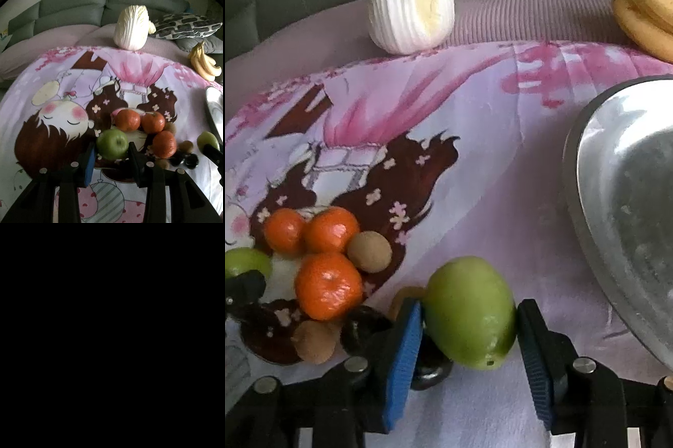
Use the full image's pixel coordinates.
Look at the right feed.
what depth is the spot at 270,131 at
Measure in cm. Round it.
33
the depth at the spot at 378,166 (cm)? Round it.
24
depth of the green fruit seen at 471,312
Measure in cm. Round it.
11
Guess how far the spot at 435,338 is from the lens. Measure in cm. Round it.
12
